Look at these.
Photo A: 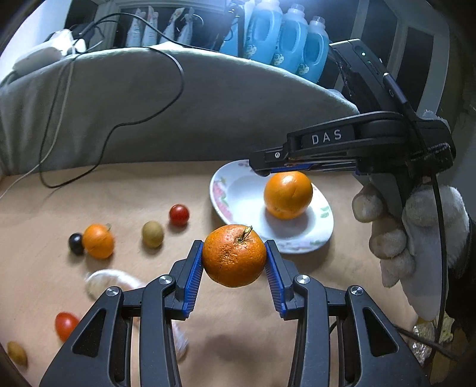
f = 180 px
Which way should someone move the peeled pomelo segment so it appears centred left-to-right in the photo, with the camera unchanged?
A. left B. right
B
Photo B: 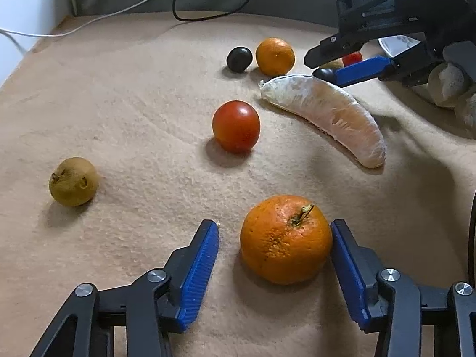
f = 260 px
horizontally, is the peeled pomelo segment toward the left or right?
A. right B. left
A
